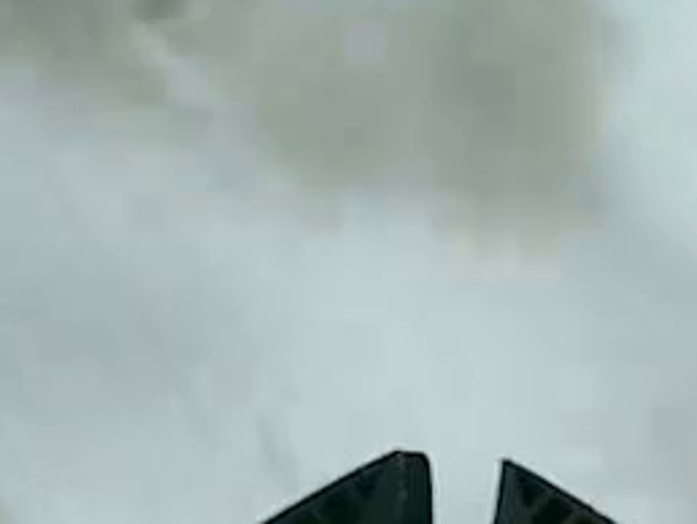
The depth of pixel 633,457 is 16 centimeters.
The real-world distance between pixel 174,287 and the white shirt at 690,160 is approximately 7 centimeters.
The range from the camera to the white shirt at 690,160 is 15 centimeters.
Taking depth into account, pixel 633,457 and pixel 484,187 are 4 centimeters apart.
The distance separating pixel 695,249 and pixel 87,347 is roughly 8 centimeters.
